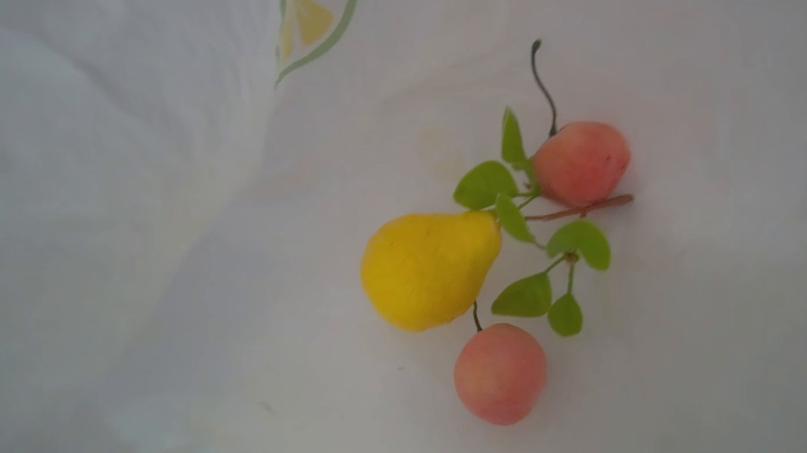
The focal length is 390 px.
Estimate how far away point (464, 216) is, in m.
0.184
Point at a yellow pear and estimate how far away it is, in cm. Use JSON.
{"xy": [428, 258], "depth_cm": 17.3}
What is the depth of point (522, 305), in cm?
19.0
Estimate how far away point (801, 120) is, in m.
0.149
